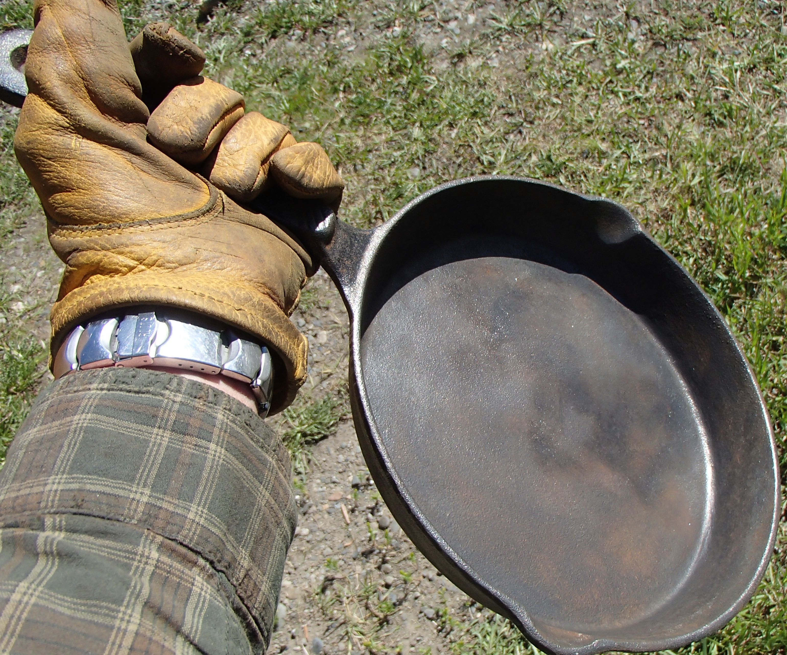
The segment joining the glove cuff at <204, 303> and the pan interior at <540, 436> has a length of 17.0 centimetres.
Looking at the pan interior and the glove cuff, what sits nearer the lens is the glove cuff.
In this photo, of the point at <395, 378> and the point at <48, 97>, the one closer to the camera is the point at <48, 97>.
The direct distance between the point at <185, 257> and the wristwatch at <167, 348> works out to 3.9 centimetres.
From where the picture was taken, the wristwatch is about 33.1 centimetres away.
